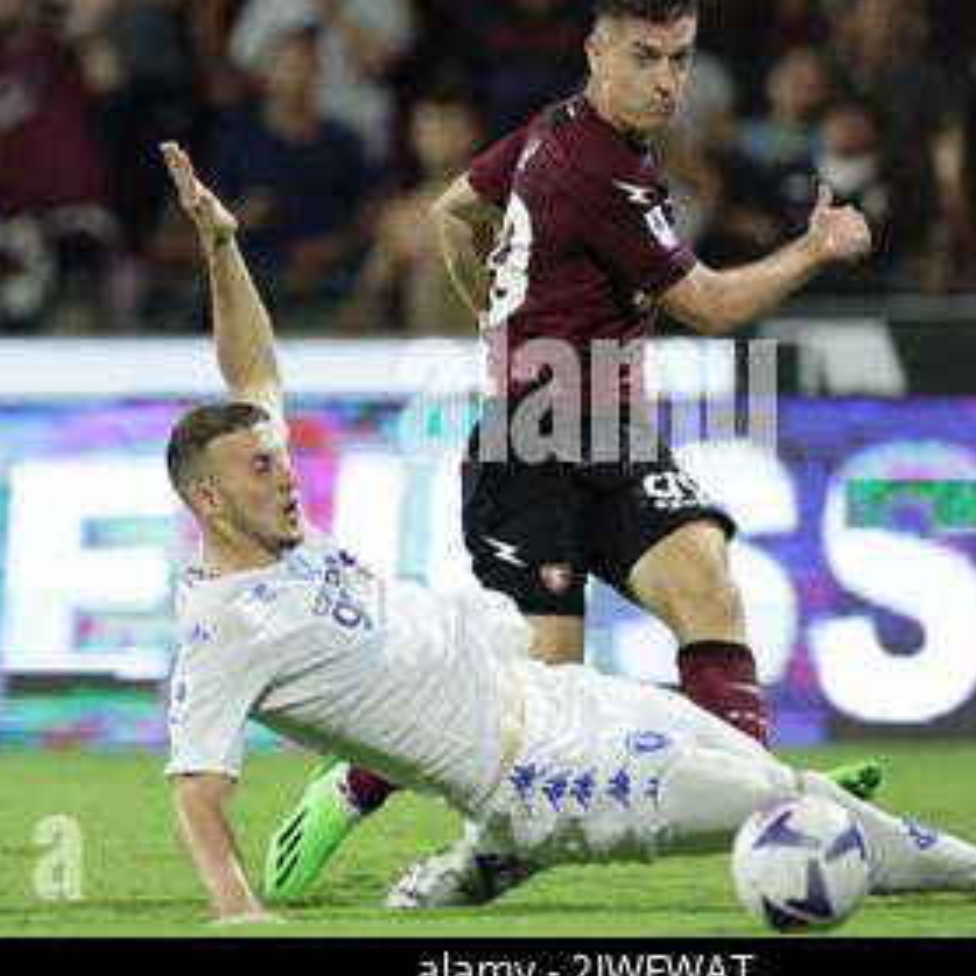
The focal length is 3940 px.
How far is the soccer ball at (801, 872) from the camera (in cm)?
860.9
